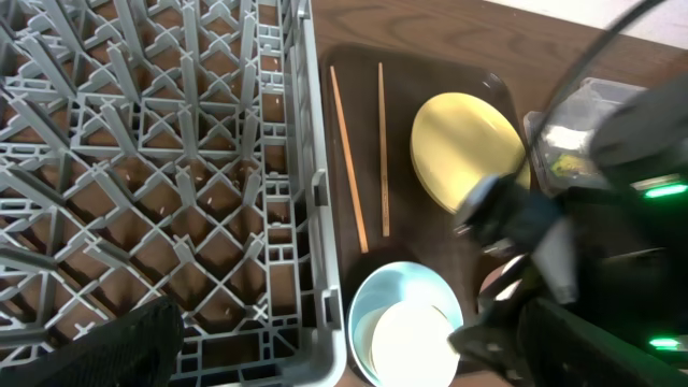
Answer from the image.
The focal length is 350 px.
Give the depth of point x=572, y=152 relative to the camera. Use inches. 19.3
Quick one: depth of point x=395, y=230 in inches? 15.9
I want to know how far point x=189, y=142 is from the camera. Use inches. 13.3
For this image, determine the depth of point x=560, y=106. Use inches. 19.3
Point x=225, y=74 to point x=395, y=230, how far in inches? 10.0
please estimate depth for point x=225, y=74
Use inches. 14.8
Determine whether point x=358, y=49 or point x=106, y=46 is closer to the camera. point x=106, y=46
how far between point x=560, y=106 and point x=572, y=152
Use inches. 2.6
